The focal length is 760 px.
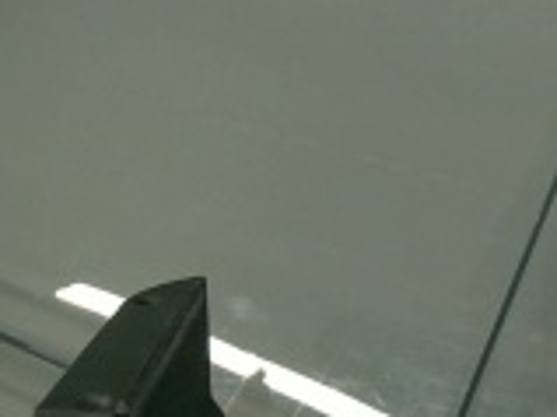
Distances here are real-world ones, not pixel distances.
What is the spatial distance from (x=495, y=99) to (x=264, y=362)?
6.2cm

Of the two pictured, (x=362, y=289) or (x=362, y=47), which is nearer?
(x=362, y=289)

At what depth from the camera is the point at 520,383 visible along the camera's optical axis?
0.11 metres

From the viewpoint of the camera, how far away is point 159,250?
0.414 ft

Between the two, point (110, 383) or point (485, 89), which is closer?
point (110, 383)

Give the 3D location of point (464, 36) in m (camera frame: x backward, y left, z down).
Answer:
(-0.145, -0.035, -0.032)

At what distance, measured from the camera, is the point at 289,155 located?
14.1 centimetres

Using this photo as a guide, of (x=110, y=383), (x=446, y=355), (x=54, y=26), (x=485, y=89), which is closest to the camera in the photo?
(x=110, y=383)

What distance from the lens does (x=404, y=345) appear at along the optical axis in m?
0.12

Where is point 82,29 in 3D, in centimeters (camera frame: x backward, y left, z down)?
(-16.9, 4.1, -3.7)

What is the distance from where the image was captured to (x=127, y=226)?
0.13 m

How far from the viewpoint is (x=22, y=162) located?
0.15m

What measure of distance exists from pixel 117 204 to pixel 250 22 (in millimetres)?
48

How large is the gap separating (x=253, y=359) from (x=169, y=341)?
0.05 meters

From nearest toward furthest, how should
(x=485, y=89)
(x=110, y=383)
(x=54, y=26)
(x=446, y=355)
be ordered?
(x=110, y=383)
(x=446, y=355)
(x=485, y=89)
(x=54, y=26)

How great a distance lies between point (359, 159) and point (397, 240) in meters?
0.02

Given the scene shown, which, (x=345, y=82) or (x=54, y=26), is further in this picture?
(x=54, y=26)

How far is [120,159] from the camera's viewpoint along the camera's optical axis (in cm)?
14.9

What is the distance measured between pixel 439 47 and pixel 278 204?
1.72 inches

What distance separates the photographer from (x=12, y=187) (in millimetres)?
150

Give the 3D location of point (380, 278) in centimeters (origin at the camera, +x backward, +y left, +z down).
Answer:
(-12.3, -1.7, 1.2)

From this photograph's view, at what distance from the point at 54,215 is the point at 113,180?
13 mm

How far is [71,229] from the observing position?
0.14 m
